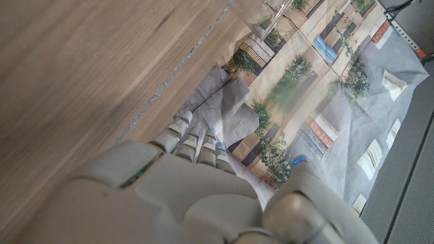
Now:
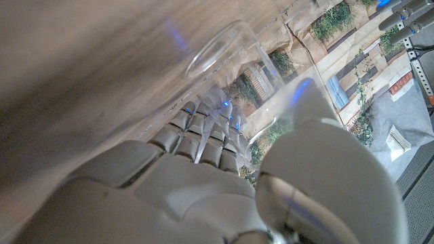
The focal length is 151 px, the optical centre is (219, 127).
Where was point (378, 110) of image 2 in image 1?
[367, 59]
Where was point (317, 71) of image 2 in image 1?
[302, 34]
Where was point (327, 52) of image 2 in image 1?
[306, 17]
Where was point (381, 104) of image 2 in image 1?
[368, 54]
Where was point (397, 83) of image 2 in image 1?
[377, 33]
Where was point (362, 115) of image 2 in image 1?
[353, 66]
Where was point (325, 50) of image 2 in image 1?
[304, 16]
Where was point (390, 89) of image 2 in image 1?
[372, 39]
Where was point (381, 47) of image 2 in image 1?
[353, 5]
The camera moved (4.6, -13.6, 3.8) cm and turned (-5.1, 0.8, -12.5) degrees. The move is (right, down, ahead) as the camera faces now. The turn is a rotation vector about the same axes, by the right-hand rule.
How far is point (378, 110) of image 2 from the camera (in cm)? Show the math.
In image 1: (367, 59)
Lens distortion: small, but non-square pixels can throw off triangulation
Estimated depth ≈ 67.1 cm
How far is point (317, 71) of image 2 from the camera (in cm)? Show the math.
In image 1: (302, 34)
Lens distortion: small, but non-square pixels can throw off triangulation
Estimated depth ≈ 57.9 cm
